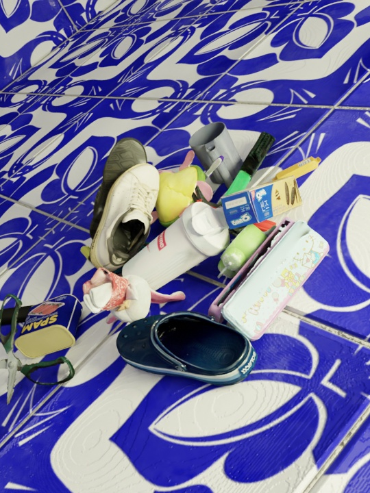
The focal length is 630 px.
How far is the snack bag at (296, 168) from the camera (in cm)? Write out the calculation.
Edges: (273, 180), (319, 157)
Actual size across the view ≈ 9.9 cm
Size in the image = √((319 - 273)² + (180 - 157)²) = 51 px
Distance from the camera = focal length × actual size / size in the image = 630 × 9.9 / 51 = 122.3 cm
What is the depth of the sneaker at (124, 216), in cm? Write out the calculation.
Edges: (145, 162), (108, 270)
Actual size across the view ≈ 21.7 cm
Size in the image = √((145 - 108)² + (270 - 162)²) = 114 px
Distance from the camera = focal length × actual size / size in the image = 630 × 21.7 / 114 = 119.9 cm
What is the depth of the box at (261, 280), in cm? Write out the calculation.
Edges: (311, 228), (230, 326)
Actual size across the view ≈ 20.0 cm
Size in the image = √((311 - 230)² + (326 - 228)²) = 127 px
Distance from the camera = focal length × actual size / size in the image = 630 × 20.0 / 127 = 99.2 cm
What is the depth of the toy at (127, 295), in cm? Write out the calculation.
Edges: (89, 280), (182, 300)
Actual size across the view ≈ 15.9 cm
Size in the image = √((182 - 89)² + (300 - 280)²) = 95 px
Distance from the camera = focal length × actual size / size in the image = 630 × 15.9 / 95 = 105.4 cm
